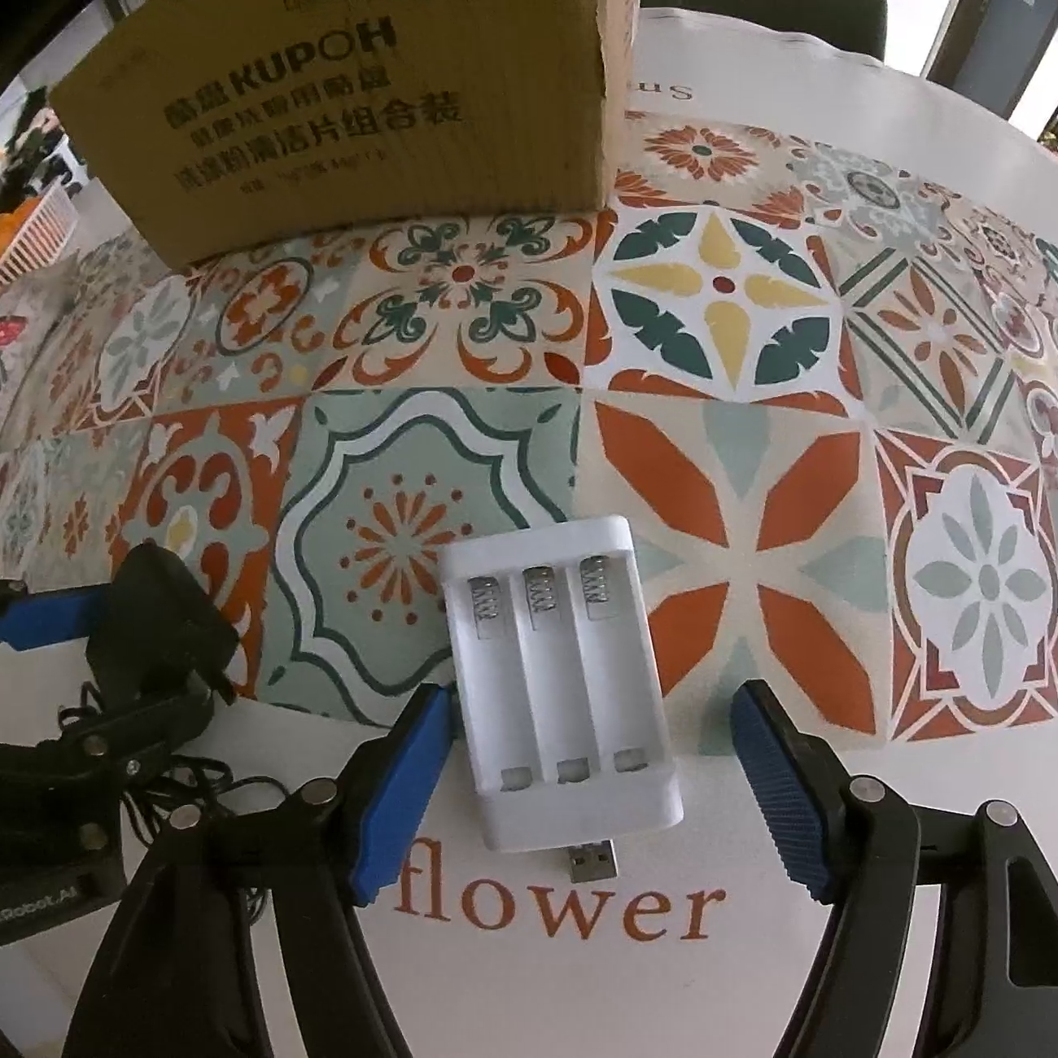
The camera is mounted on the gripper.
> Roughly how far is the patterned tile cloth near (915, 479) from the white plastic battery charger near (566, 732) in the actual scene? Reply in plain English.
Straight-line distance, the patterned tile cloth near (915, 479) to the white plastic battery charger near (566, 732): 130 mm.
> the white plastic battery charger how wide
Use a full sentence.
From the image, the width of the white plastic battery charger is estimated at 47 mm.
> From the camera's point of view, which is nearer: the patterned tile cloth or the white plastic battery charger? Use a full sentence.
Between the patterned tile cloth and the white plastic battery charger, the lens is nearest to the white plastic battery charger.
